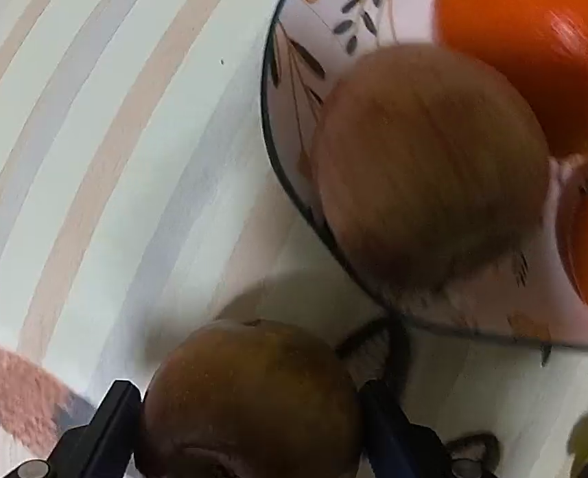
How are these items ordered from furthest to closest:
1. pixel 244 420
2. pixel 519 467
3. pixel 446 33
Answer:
pixel 519 467
pixel 446 33
pixel 244 420

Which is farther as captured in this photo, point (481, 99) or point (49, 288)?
point (49, 288)

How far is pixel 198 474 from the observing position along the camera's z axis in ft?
0.26

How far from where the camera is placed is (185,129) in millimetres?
147

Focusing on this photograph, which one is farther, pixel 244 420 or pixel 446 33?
pixel 446 33

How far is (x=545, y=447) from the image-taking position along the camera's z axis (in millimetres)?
146

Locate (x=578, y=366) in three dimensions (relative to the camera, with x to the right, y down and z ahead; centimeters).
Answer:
(12.9, 5.2, 15.1)

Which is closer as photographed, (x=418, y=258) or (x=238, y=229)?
(x=418, y=258)

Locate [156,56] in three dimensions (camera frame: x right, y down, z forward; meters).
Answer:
(-0.052, -0.073, 0.150)

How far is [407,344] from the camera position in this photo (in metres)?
0.14

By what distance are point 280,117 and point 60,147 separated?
3.46 inches

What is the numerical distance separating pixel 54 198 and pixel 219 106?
0.07m

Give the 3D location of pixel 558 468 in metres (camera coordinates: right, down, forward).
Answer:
(0.127, 0.100, 0.146)

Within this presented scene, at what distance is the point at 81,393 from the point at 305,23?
15.5 centimetres

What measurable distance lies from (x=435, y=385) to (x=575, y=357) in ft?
0.24

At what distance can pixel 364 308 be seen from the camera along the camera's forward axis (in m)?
0.14

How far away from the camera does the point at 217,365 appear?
88 millimetres

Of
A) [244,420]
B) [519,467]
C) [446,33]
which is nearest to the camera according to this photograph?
[244,420]

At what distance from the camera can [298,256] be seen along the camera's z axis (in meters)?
0.15

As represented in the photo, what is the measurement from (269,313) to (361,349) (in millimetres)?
35

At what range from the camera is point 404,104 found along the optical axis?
3.31 inches

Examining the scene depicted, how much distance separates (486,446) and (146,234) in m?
0.16

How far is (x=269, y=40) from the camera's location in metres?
0.12
